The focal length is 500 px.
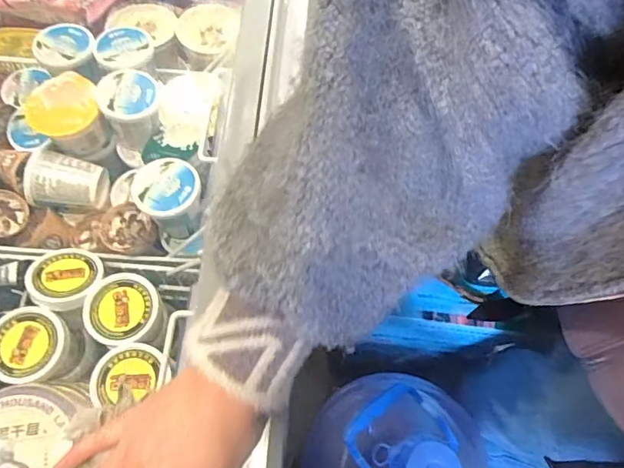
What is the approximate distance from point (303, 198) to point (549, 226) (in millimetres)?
145

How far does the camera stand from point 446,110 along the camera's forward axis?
8.86 inches

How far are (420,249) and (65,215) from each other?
1.626 ft

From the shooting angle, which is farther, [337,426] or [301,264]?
[337,426]

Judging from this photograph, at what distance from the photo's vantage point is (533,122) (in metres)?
0.218

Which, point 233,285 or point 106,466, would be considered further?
point 106,466

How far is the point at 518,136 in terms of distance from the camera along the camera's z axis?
22.5cm

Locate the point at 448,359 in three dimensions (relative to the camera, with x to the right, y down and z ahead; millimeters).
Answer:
(214, 197, 779)

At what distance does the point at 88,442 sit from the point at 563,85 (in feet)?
1.165

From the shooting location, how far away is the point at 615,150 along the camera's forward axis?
0.203m

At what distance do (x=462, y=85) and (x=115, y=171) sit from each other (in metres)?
0.523

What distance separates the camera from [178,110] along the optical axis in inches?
23.94

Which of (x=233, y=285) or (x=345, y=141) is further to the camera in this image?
(x=233, y=285)

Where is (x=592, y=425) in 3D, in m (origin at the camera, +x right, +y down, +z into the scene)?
(0.271, 0.185, 0.480)

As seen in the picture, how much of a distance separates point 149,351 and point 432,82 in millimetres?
389

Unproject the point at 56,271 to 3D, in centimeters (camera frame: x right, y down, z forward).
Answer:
(-27.3, 4.0, 52.9)

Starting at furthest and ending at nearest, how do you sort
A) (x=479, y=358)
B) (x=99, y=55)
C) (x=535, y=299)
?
(x=479, y=358)
(x=99, y=55)
(x=535, y=299)

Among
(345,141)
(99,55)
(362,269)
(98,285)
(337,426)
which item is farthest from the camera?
(337,426)

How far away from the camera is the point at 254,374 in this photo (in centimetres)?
29.7

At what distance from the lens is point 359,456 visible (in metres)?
0.517

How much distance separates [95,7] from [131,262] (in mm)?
385

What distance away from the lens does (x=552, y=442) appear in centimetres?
51.8

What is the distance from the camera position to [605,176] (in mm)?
217
